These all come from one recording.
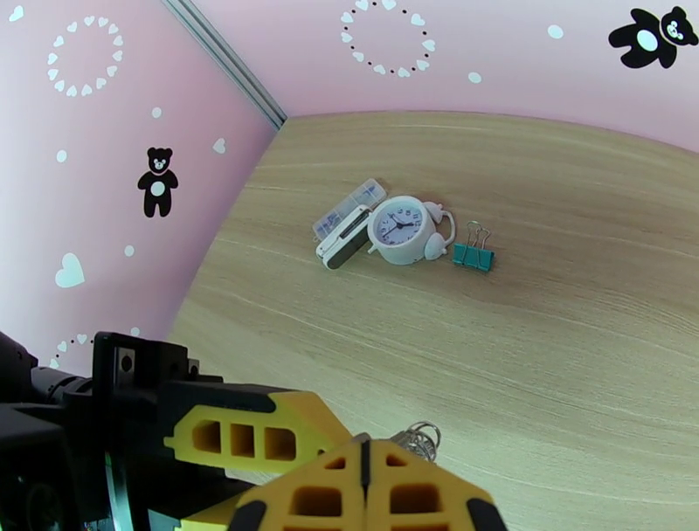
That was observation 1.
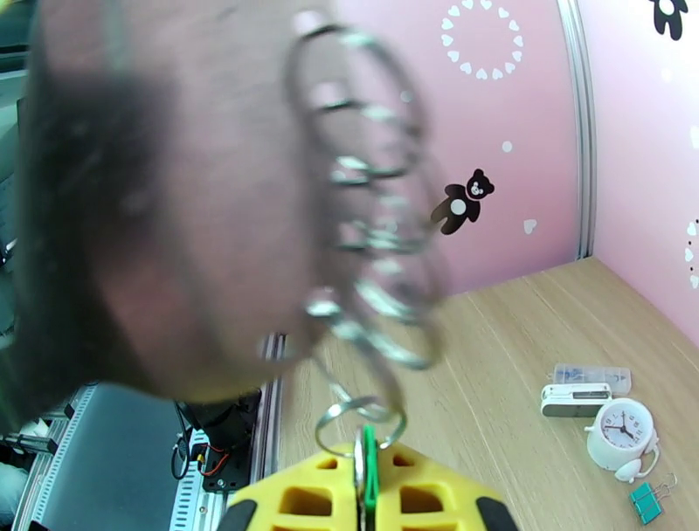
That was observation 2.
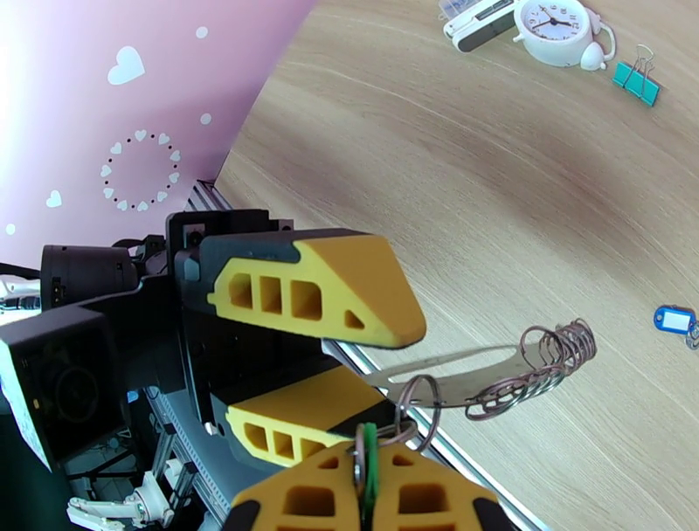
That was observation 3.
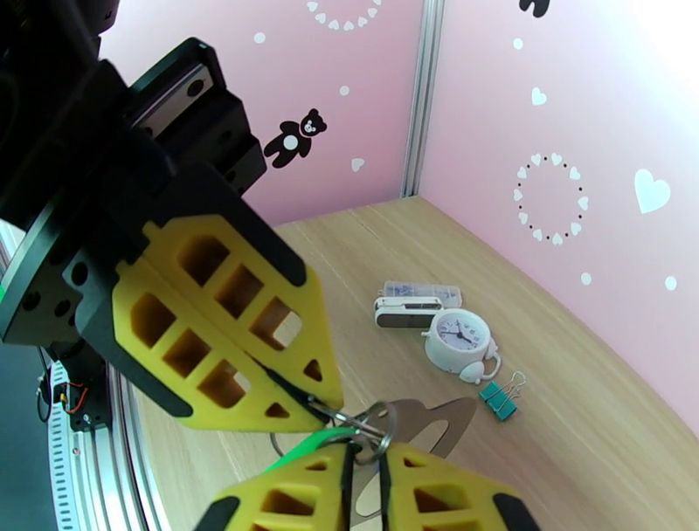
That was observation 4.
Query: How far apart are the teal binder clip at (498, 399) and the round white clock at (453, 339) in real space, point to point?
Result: 106 mm
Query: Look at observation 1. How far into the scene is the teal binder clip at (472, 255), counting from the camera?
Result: 447 mm
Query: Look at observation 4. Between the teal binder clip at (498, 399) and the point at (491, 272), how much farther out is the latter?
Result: 245 mm
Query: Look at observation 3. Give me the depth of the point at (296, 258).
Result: 92 mm
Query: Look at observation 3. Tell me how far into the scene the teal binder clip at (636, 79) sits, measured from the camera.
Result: 234 mm
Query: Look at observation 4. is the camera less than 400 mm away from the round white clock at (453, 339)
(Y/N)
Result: N
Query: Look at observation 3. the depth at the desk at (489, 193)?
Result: 345 mm
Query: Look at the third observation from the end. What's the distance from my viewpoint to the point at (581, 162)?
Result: 669 mm
